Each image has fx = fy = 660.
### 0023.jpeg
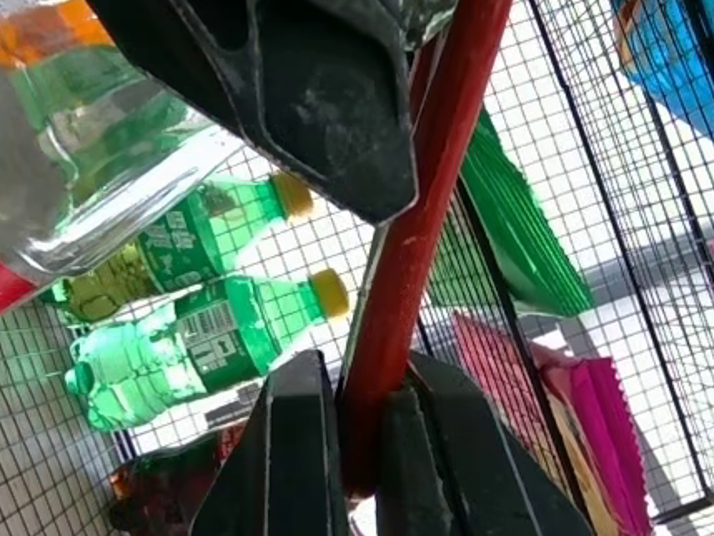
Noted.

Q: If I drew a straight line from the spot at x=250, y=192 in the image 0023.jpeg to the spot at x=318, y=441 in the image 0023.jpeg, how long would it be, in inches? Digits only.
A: 12.1
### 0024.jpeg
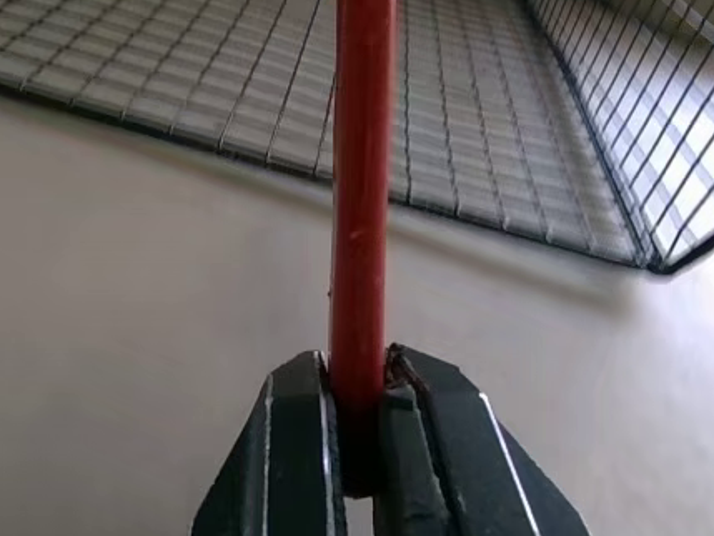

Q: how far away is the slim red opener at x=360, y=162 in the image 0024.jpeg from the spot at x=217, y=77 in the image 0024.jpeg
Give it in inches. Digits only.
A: 5.9
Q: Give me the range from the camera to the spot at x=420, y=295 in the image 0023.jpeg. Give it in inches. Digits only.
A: 3.1
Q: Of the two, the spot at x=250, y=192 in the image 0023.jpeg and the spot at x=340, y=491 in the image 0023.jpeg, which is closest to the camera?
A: spot at x=340, y=491 in the image 0023.jpeg
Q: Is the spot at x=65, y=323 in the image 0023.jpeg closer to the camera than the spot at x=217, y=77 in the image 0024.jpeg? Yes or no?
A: no
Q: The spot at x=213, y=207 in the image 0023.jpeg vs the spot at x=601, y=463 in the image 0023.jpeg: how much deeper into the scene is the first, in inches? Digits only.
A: 5.3
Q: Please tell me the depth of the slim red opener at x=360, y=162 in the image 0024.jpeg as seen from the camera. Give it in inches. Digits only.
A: 3.1
